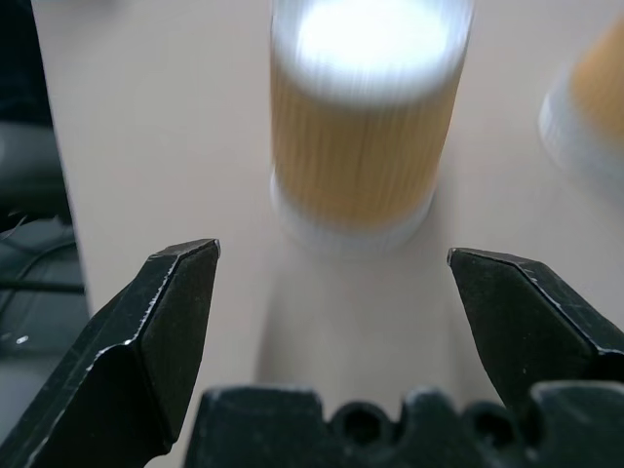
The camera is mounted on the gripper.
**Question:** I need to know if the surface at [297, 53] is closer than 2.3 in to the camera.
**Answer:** No.

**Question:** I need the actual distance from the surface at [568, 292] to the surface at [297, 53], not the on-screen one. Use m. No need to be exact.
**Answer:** 0.08 m.

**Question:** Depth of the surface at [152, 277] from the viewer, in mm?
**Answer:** 70 mm.

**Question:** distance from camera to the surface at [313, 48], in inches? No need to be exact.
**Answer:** 4 in.

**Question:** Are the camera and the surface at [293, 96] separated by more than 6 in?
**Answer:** No.

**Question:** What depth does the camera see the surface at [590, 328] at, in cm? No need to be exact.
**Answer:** 6 cm.

